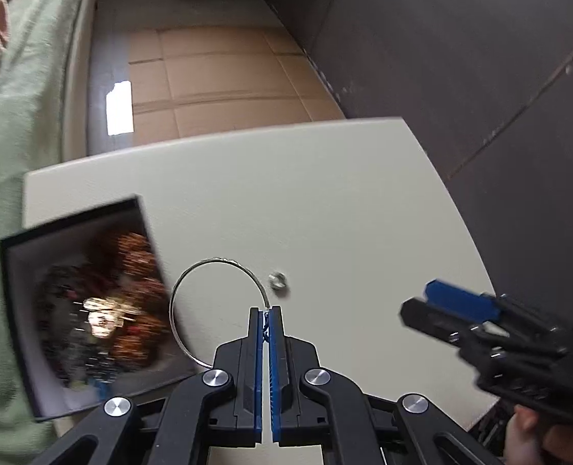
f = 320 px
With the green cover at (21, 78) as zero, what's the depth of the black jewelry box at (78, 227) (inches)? -3.7in
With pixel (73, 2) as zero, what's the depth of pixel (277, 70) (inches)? 24.1in
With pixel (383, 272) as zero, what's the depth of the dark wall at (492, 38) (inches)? 8.0in
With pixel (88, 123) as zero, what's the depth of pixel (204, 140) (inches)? -18.5in
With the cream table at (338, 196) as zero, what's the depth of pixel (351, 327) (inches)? -2.0in
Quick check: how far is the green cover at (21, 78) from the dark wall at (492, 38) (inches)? 34.4in
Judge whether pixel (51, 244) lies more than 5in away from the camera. yes
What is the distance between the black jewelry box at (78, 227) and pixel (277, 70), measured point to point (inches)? 42.6in
